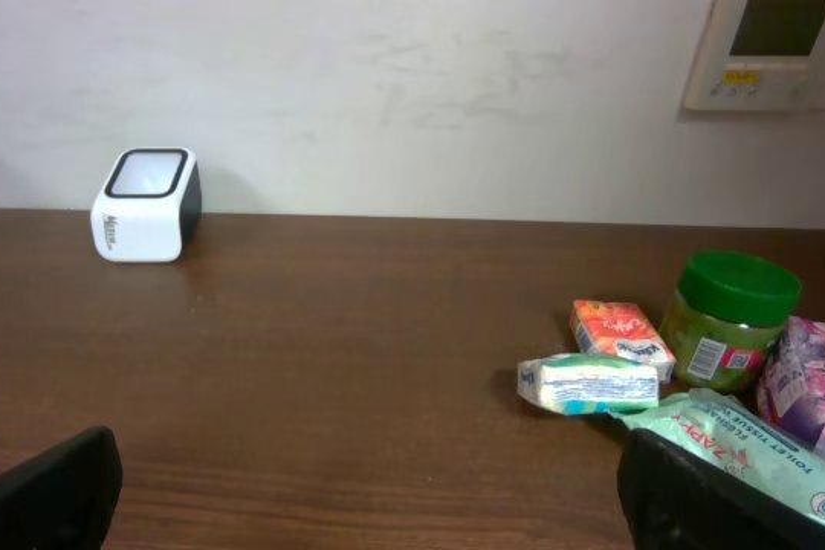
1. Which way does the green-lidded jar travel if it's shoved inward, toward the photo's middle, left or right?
left
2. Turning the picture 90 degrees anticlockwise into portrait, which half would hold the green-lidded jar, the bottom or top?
top
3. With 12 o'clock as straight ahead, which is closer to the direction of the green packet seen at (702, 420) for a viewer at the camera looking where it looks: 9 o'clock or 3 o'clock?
3 o'clock
